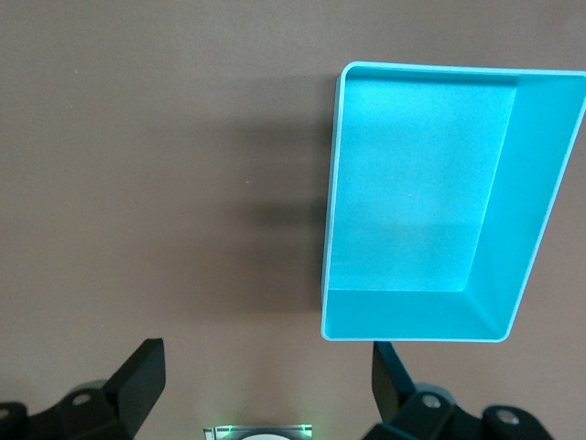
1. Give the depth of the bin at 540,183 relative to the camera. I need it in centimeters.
39.2
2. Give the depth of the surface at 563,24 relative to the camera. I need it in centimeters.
40.4
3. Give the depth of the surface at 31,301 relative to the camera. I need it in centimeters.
52.6
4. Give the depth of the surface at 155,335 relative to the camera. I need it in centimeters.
55.7
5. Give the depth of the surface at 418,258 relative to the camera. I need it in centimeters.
51.5
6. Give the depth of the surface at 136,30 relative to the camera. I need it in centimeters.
39.5
